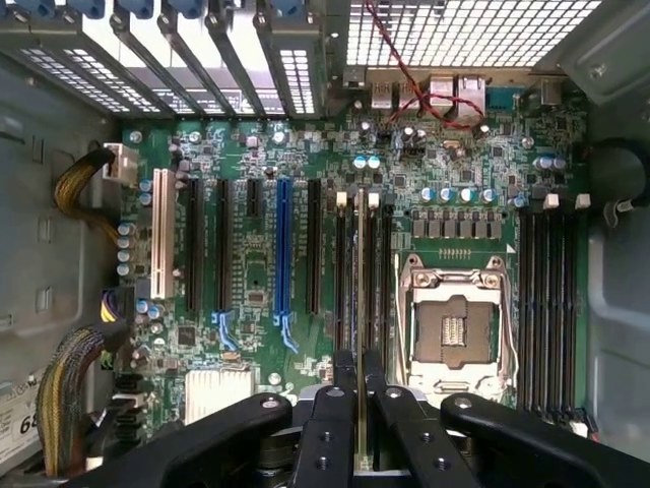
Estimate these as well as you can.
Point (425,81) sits 25.3cm from the camera.
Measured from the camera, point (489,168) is 27.2cm away.
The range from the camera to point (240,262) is 27.5cm.
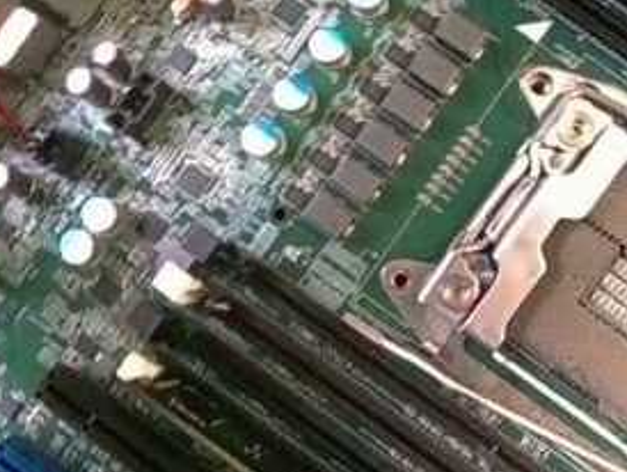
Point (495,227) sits 20.3cm from the camera.
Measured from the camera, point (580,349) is 20.2cm away.
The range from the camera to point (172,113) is 22.2cm.
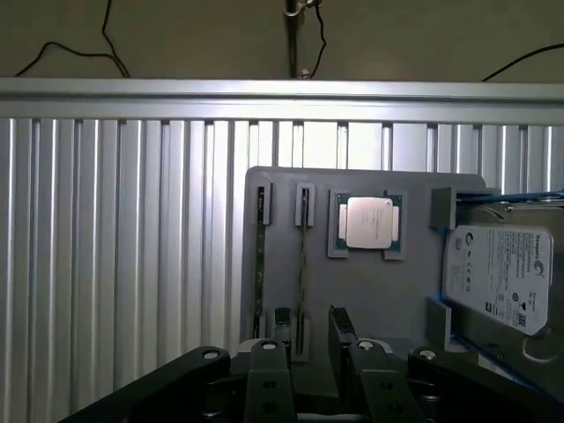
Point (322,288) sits 30.0cm from the camera.
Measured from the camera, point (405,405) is 7.4cm away.
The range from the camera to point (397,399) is 7.6cm.
